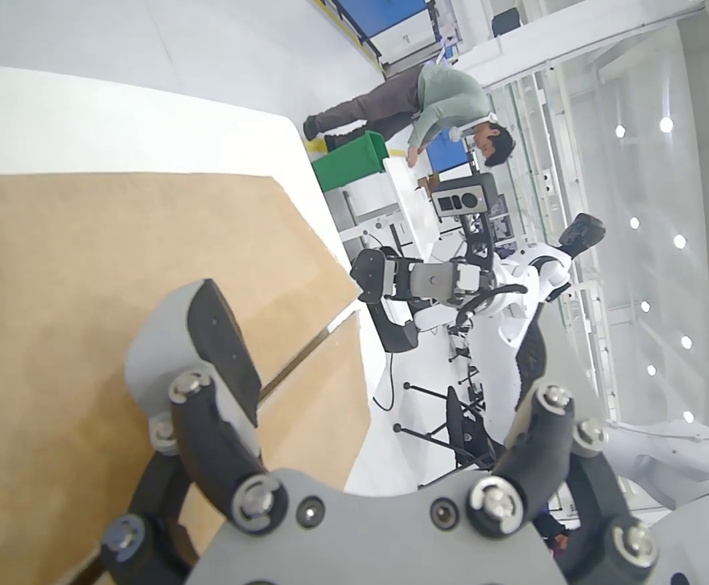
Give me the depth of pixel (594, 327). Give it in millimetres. 5306 mm
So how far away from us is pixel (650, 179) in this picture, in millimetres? 4240 mm
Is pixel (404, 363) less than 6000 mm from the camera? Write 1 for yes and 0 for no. 1
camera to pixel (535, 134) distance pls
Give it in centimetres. 511.2 cm
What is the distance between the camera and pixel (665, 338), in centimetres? 485.1 cm
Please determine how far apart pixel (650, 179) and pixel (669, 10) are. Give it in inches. 89.9 in
